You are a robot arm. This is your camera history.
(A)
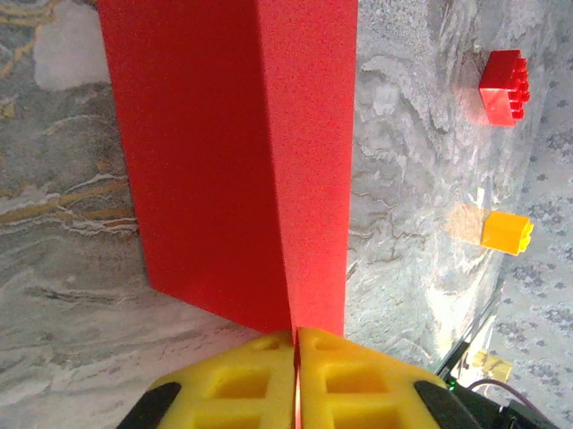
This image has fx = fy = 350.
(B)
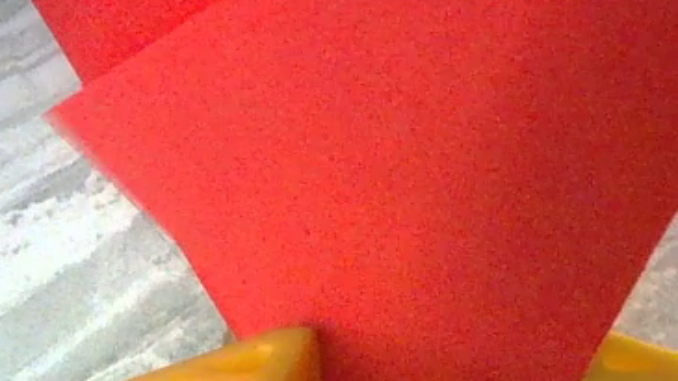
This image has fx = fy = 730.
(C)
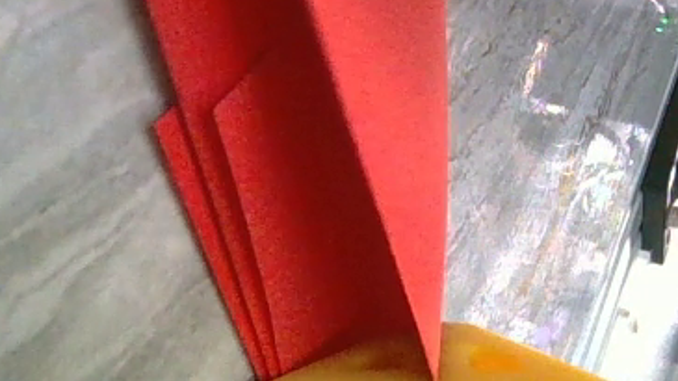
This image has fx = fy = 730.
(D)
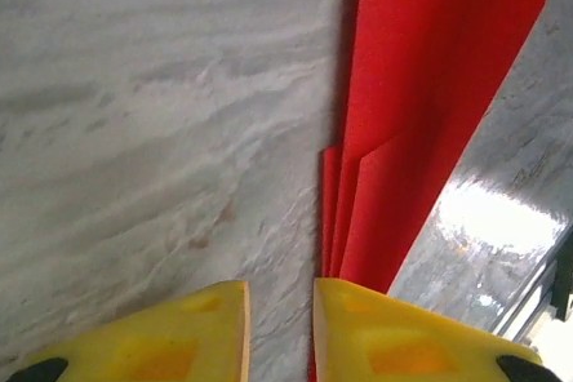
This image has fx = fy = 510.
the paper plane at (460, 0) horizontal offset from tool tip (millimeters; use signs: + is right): +47
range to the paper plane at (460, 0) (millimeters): 133
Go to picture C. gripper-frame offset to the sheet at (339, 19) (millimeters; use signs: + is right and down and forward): (-9, -48, -3)
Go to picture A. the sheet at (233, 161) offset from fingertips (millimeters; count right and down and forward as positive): (-13, -51, +0)
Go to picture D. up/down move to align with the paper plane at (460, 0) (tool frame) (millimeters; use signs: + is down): -42
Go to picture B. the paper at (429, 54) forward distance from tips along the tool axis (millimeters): 12
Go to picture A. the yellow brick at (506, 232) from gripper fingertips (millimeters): 371
